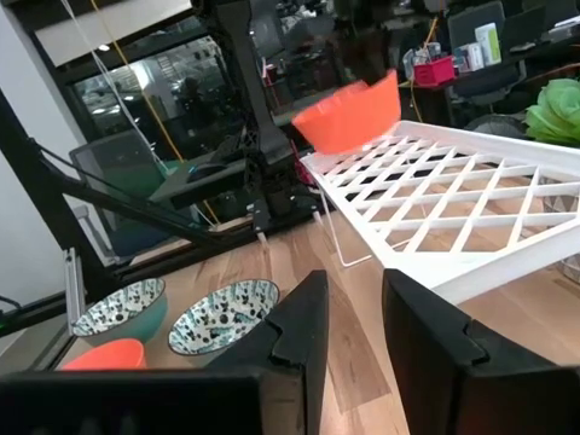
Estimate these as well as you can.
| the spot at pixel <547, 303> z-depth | 0.326 metres. |
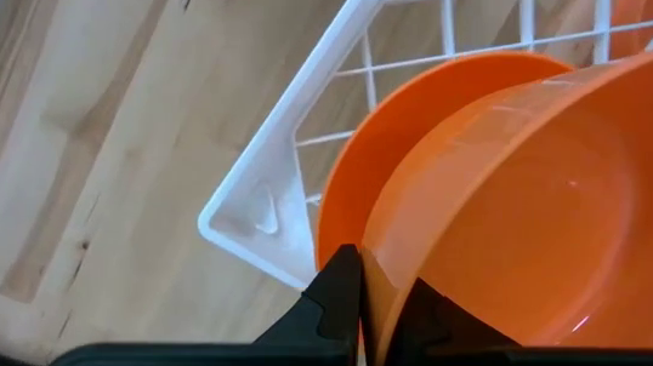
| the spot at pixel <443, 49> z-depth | 0.312 metres. |
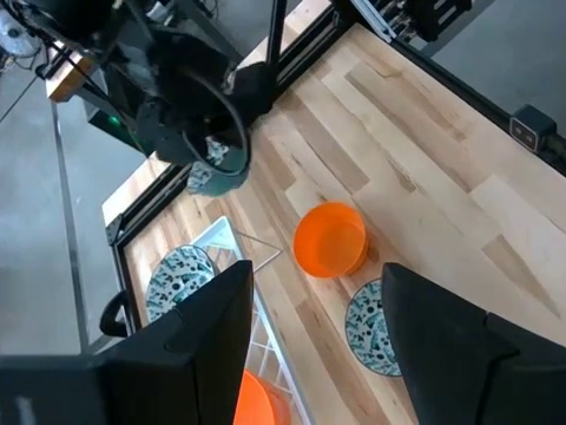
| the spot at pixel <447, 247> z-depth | 0.520 metres. |
